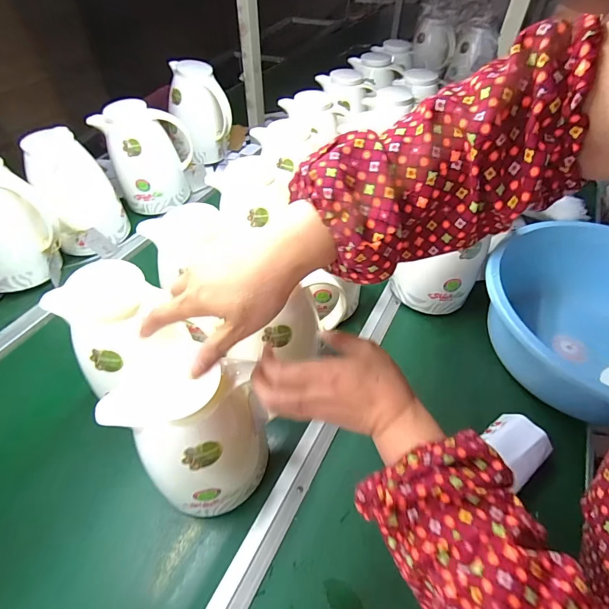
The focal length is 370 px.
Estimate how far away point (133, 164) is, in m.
0.780
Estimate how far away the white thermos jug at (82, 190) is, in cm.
73.4
